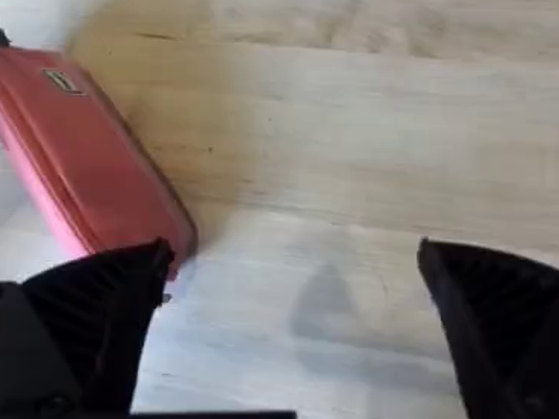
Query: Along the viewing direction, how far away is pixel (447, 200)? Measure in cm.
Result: Roughly 41cm from the viewpoint.
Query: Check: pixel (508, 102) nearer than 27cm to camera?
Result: no
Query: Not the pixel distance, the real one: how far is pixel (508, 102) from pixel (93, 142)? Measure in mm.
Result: 312mm
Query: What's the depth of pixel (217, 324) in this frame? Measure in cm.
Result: Estimated at 43cm.
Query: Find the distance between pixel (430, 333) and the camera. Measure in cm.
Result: Pixel (430, 333) sits about 40cm away.
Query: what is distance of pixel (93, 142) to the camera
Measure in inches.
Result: I'd say 16in.
